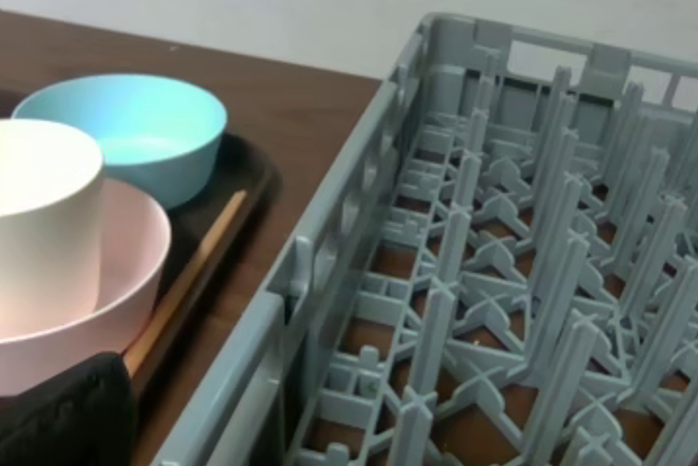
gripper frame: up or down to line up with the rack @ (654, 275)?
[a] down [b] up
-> [a] down
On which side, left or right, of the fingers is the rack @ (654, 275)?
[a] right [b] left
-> [a] right
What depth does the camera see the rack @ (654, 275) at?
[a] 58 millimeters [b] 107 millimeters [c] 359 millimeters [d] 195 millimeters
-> [c] 359 millimeters
